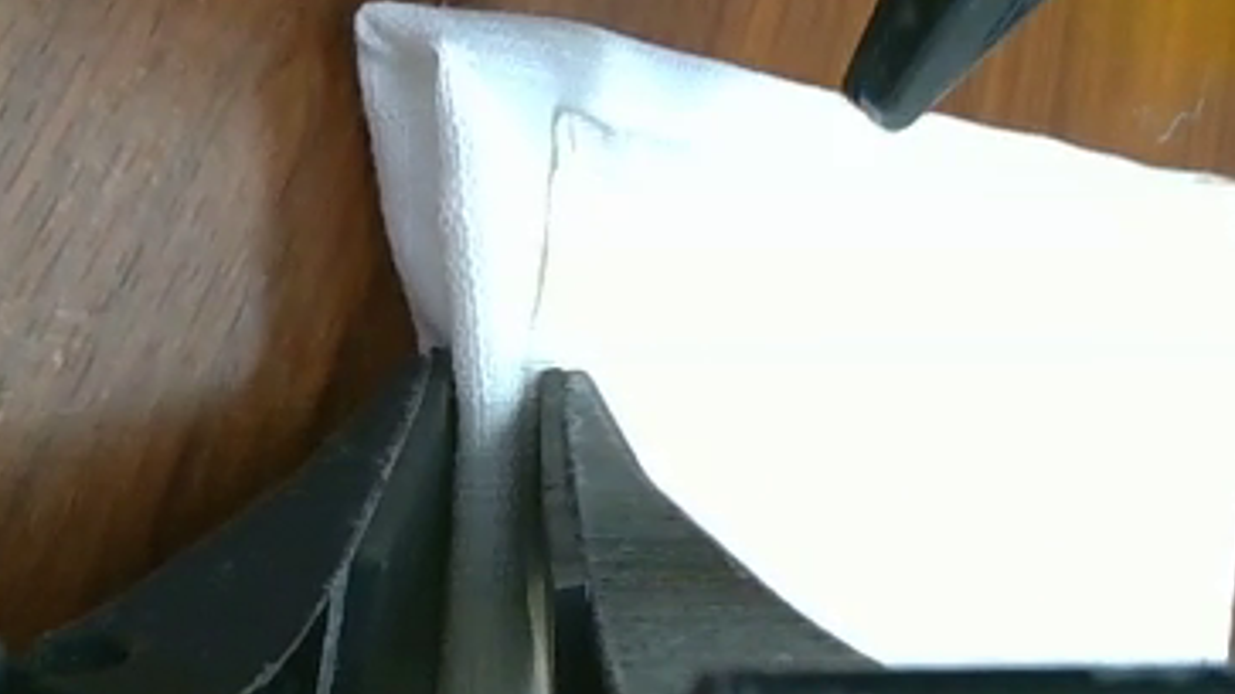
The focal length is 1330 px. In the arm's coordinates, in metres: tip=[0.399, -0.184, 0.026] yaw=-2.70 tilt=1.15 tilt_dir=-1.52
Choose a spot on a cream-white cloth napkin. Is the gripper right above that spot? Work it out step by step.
Cream-white cloth napkin: at (937, 362)
Spot straight below the gripper: (489, 396)
Error right in the picture ≈ 0.109 m
Error up in the picture ≈ 0.006 m
Picture right, in the arm's axes = (cos(yaw), sin(yaw)) = (cos(-2.70), sin(-2.70)) = (-0.904, -0.427)
Picture up, in the arm's axes = (-sin(yaw), cos(yaw)) = (0.427, -0.904)
Move = error right × picture right + error up × picture up = 0.109 × (-0.904, -0.427) + 0.006 × (0.427, -0.904) = (-0.096, -0.052) m
New position = tip + move = (0.399, -0.184) + (-0.096, -0.052) = (0.303, -0.236) m
Distance to move = √((-0.096)² + (-0.052)²) = 0.109 m
Lined up (within 0.02 m)? 0.109 ≥ 0.02, so no
